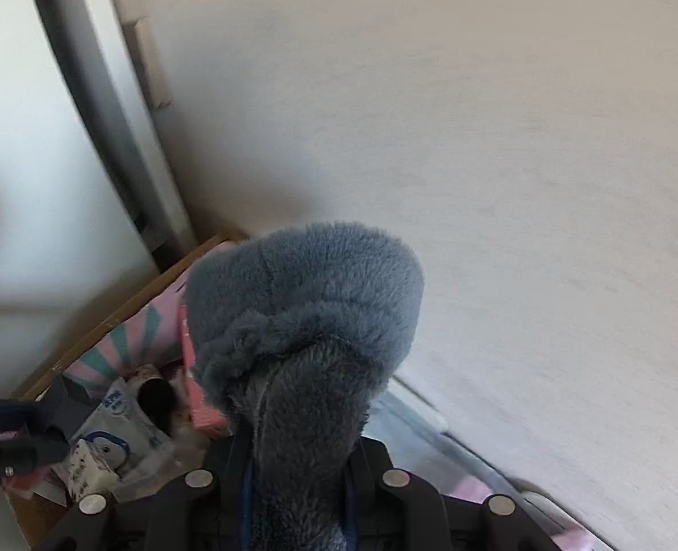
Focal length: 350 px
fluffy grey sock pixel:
(305,343)
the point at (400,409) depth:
27.7 centimetres.
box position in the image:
(133,309)
